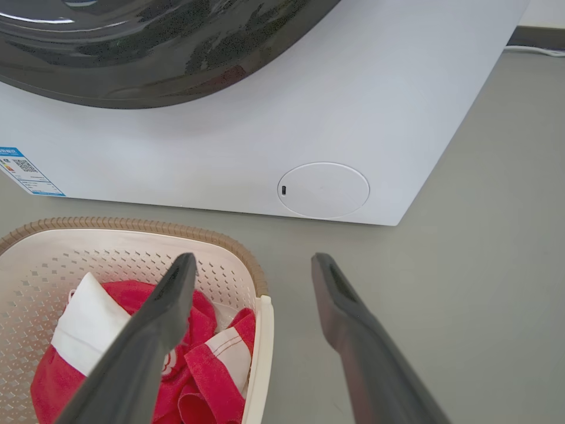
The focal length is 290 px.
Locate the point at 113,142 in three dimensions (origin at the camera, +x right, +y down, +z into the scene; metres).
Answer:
(-0.185, -0.077, 0.296)

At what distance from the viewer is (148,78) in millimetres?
203

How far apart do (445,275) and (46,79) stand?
502 mm

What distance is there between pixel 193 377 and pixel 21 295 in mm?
211

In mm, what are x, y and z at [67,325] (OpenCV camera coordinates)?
(-218, 116, 267)

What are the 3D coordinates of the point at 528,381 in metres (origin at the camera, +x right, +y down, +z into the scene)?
(0.284, 0.196, 0.352)

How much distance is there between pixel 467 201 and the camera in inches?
18.96

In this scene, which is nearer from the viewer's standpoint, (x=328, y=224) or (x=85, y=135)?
(x=85, y=135)

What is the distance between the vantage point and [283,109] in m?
0.244

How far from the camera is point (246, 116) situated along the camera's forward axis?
253 millimetres

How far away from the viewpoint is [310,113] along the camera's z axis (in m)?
0.246

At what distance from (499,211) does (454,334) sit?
0.694 feet

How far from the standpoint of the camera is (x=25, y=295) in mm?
277

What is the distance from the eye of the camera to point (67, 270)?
0.990 ft

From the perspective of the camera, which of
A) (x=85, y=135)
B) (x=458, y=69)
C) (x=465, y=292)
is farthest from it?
(x=465, y=292)

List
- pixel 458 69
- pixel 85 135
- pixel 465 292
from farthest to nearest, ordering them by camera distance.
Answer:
pixel 465 292 → pixel 85 135 → pixel 458 69

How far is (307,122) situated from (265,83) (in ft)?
0.171

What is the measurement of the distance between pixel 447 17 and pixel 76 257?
1.267 ft

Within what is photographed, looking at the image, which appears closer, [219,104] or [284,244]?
[219,104]

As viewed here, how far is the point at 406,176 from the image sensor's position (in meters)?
0.310

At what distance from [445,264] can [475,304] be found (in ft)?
0.194

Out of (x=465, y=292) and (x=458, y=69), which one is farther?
(x=465, y=292)

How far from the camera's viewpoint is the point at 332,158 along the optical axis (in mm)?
294
